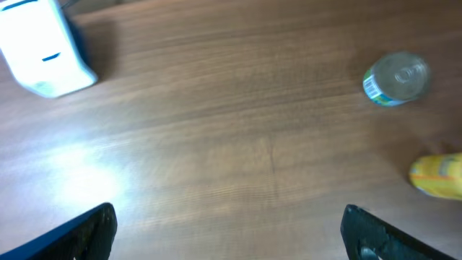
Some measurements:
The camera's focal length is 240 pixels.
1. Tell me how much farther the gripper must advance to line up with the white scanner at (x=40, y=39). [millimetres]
283 mm
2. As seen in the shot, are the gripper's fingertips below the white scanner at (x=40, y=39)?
yes
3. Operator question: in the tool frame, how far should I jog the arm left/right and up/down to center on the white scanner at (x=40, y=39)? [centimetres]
left by 27 cm, then up by 5 cm
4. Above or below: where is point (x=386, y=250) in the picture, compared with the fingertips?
below
